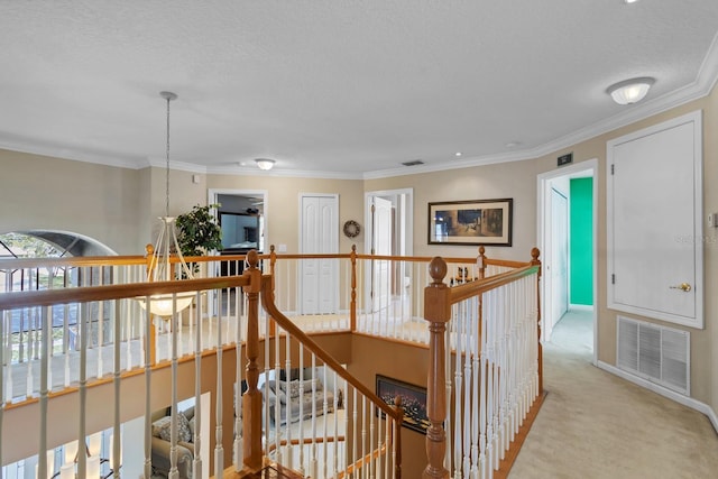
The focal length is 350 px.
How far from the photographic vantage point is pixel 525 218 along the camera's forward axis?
4.67m

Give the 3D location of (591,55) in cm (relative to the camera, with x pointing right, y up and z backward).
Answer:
(153, 121, -230)

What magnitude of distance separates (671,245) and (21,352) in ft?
17.3

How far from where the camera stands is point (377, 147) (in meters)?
4.56

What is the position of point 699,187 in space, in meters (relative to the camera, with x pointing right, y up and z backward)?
(2.66, 0.40, -2.73)

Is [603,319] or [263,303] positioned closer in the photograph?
[263,303]

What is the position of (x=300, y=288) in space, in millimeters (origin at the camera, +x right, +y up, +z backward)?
(-979, -820, -5805)

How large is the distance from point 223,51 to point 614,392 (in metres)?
4.02

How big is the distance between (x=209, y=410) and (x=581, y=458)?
345 cm

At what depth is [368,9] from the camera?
72.6 inches

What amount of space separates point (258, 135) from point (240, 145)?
1.81ft

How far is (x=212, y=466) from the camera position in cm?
377

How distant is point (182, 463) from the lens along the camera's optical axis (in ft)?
16.9

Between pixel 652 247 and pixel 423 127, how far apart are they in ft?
7.81

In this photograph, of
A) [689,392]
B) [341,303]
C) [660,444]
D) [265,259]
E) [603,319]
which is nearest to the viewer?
[660,444]

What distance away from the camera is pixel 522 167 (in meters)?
4.73

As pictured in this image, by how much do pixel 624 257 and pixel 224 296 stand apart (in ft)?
20.4

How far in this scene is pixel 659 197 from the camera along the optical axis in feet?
9.98

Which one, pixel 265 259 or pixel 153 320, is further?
pixel 265 259

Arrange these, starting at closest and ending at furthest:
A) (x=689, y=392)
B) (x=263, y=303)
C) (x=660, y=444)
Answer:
(x=263, y=303) < (x=660, y=444) < (x=689, y=392)

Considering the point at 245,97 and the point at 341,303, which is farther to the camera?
the point at 341,303

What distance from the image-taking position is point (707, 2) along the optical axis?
5.96 ft

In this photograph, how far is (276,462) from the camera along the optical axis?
72.2 inches
